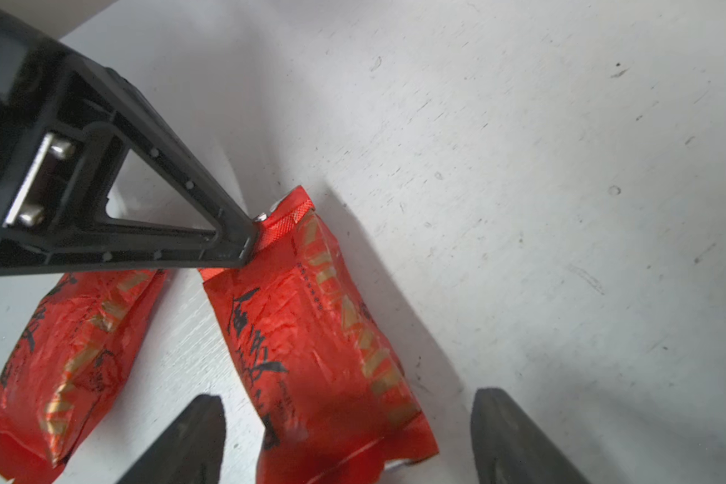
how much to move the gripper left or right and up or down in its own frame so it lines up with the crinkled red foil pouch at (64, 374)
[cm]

left 9.8 cm, down 3.4 cm

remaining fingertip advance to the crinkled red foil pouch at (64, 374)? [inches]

~1.3 in

